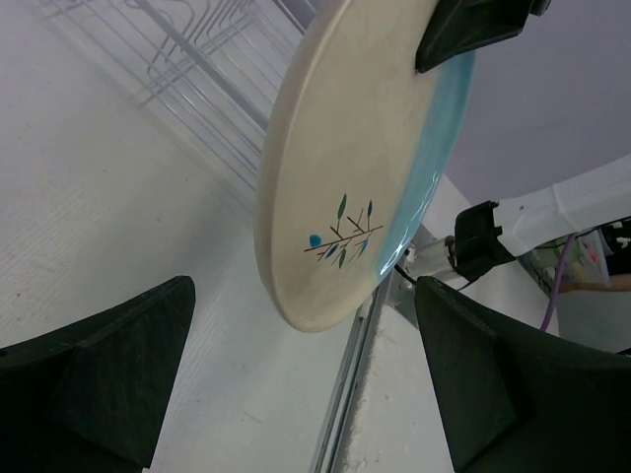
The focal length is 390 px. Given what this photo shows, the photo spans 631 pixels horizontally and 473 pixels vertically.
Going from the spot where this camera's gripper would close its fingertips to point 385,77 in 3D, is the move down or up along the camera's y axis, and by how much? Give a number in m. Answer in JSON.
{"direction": "up", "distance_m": 0.093}

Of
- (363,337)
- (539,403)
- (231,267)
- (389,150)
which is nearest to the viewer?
(539,403)

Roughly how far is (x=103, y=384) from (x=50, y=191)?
296 millimetres

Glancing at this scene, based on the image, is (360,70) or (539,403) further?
(360,70)

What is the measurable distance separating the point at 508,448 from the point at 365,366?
42.7 cm

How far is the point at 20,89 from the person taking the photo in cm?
32.8

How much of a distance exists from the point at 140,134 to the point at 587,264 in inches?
44.71

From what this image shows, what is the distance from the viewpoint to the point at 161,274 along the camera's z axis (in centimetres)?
35.5

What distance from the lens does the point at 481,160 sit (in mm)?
793

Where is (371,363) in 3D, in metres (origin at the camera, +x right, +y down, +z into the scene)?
(0.068, 0.156, 0.494)

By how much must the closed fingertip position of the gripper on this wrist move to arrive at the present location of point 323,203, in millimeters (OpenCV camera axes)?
(8, -34, 32)

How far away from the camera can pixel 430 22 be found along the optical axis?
0.602 feet

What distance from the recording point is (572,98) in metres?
0.662

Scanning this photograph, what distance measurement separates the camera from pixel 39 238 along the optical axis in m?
0.300

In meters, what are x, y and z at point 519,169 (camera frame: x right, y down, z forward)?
(0.413, -0.147, 0.786)

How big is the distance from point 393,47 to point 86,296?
29.2 cm

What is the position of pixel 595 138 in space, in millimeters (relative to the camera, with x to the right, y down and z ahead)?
(508, -189, 698)

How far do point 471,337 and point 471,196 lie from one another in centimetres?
83.3

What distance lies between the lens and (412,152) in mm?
249

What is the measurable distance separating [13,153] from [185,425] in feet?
0.868

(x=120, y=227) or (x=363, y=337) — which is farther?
(x=363, y=337)

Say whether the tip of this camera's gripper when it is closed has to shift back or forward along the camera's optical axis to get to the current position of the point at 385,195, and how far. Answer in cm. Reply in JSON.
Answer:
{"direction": "forward", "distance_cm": 9.1}

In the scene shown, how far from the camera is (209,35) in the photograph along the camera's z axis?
50.4 cm

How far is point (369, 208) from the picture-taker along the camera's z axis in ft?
0.751

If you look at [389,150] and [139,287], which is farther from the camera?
[139,287]

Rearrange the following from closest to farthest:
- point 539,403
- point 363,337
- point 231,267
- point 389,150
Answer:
1. point 539,403
2. point 389,150
3. point 231,267
4. point 363,337

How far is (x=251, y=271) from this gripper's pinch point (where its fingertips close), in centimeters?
28.4
